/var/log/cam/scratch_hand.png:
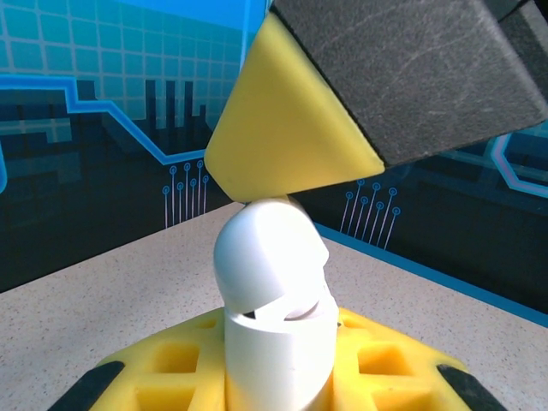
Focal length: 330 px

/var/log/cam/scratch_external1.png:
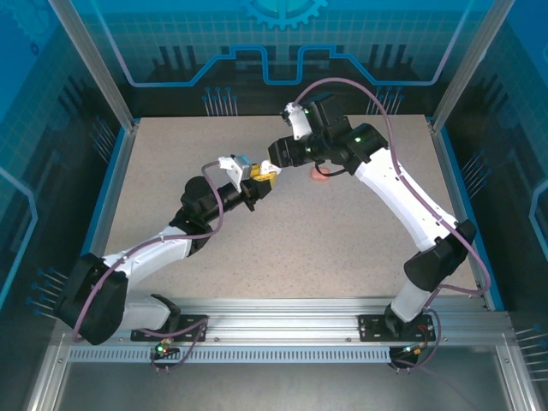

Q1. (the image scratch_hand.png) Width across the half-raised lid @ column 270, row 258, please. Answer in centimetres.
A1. 2.0 cm

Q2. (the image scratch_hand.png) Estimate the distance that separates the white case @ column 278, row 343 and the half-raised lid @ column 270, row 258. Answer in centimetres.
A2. 1.3 cm

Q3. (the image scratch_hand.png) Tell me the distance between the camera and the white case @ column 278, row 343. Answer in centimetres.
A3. 5.1 cm

